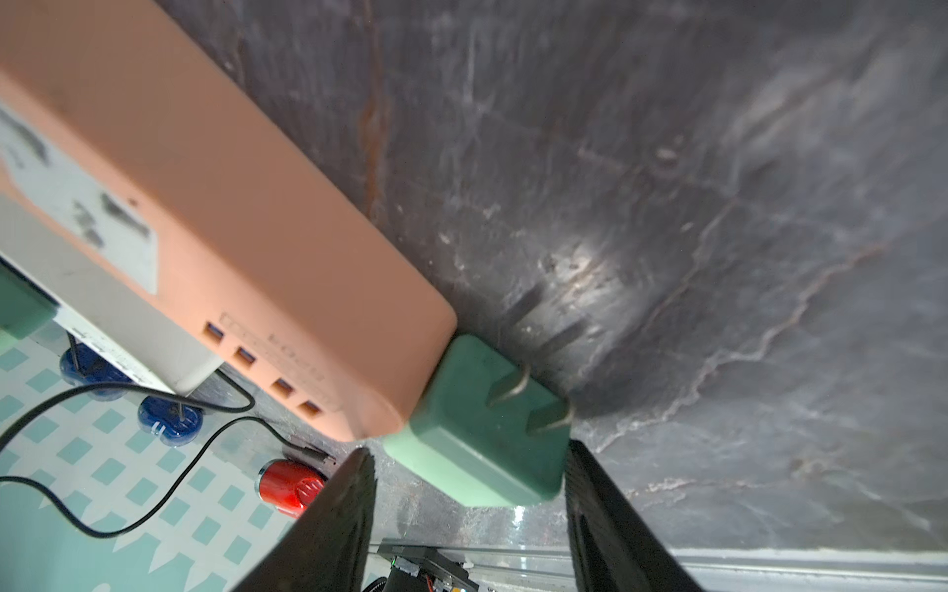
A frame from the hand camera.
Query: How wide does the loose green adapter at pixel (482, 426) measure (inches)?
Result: approximately 1.6 in
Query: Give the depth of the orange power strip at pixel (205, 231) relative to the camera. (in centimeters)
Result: approximately 6.7 cm
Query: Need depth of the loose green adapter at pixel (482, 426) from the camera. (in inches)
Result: approximately 3.3 in
